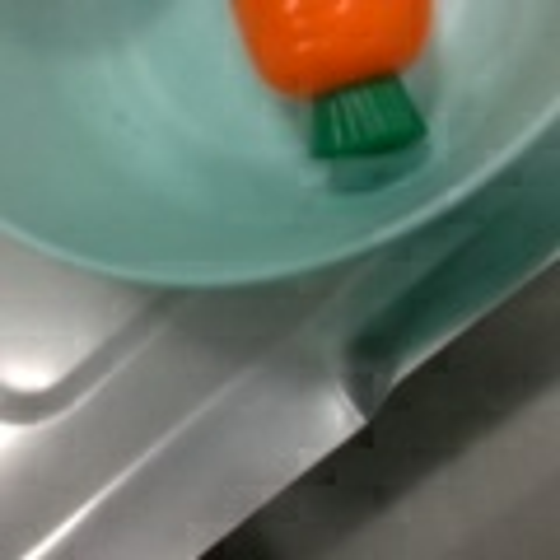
Estimate the camera's range to point (525,338).
a. 264 millimeters
b. 180 millimeters

b

Out of point (403,77) and point (441,515), which is closer in?
a. point (403,77)
b. point (441,515)

a

How far is point (161,282) from me, looking through this camera?
a. 39 millimeters
b. 61 millimeters
c. 96 millimeters
d. 25 millimeters

c

What's the depth to point (315,49)?
a. 473 millimeters
b. 182 millimeters
c. 294 millimeters
d. 113 millimeters

d

Is point (35,235) or point (114,203) the nearer one?
a. point (114,203)
b. point (35,235)

b

